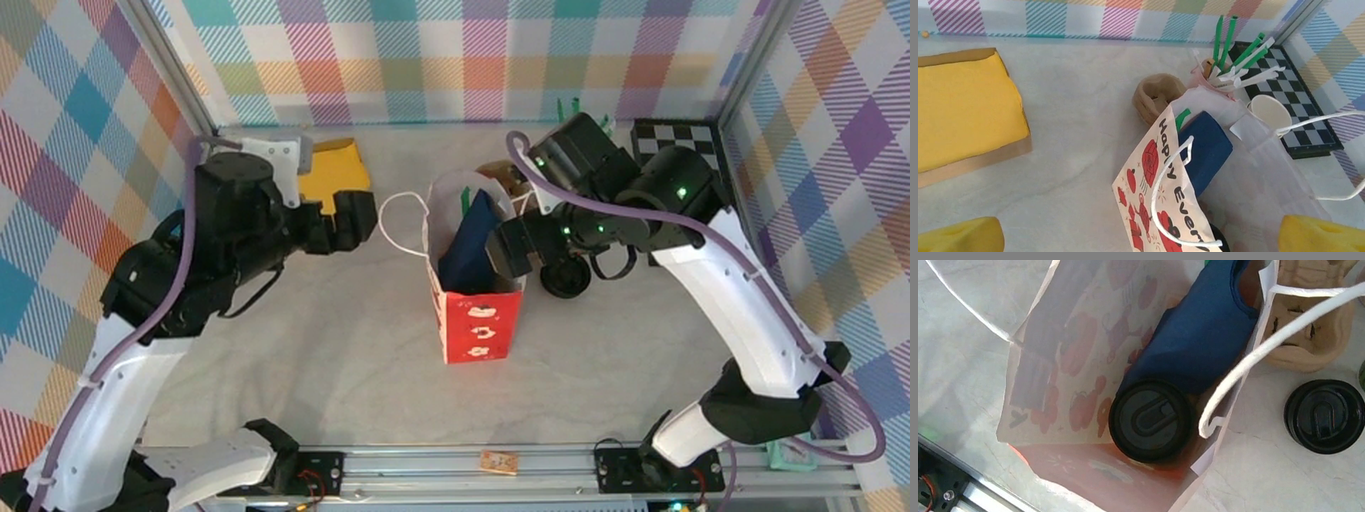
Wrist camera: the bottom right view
Could you tell me whether the takeout coffee at x=1152, y=420 would fit into a gap 5 cm wide? Return a boolean.

false

How far is the takeout coffee at x=1152, y=420 from me, looking through this camera?

~32.1 cm

How much distance separates the camera from the rough pulp cup carrier at x=1312, y=269?

~35.6 cm

How far are the matt table at x=1273, y=497 and the takeout coffee at x=1152, y=420 from each other?

~21.0 cm

how far away is the thin paper bag at x=1071, y=343 from the camera in this shot

~24.9 cm

